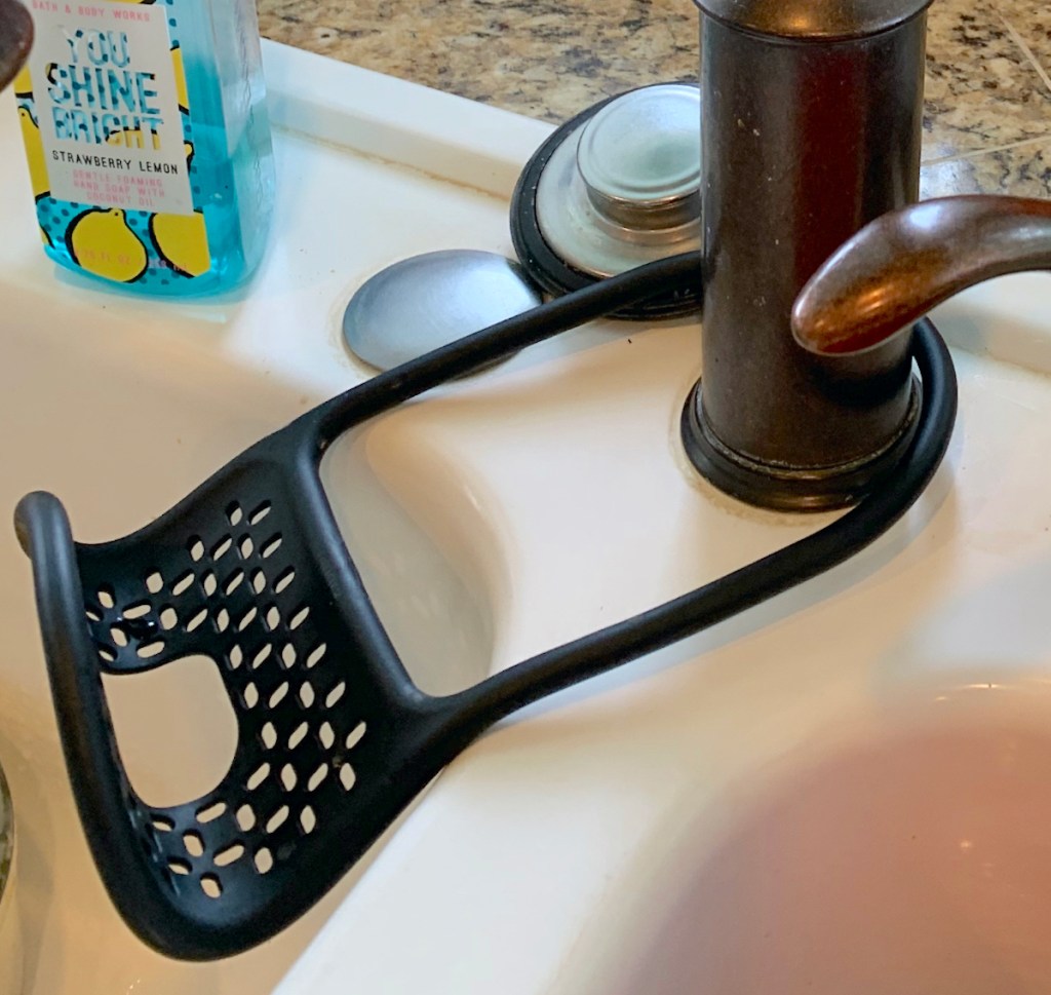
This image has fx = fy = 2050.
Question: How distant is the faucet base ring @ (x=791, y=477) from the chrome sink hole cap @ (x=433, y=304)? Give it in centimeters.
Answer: ~11.8 cm.

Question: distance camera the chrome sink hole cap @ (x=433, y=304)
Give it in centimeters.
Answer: ~54.7 cm.

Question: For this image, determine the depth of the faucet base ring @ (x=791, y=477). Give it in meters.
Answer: ~0.484 m.

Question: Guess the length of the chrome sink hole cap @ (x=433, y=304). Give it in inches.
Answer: ~2.0 in.

